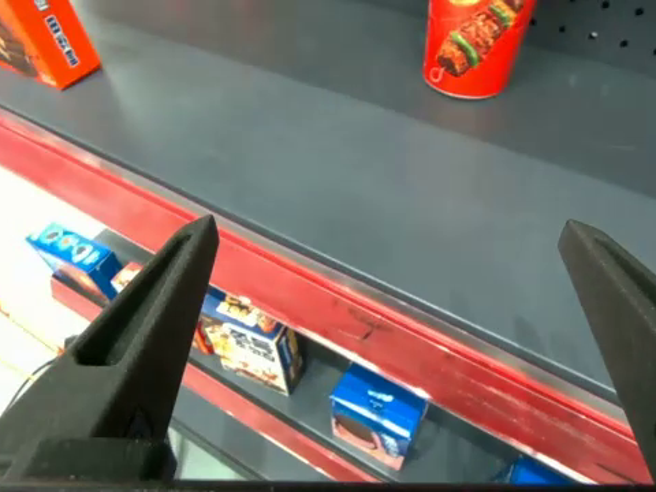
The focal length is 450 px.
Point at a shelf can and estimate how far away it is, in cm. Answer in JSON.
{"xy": [479, 41], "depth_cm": 32.4}
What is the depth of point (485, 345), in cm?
23.9
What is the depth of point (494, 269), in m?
0.272
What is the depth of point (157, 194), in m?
0.304
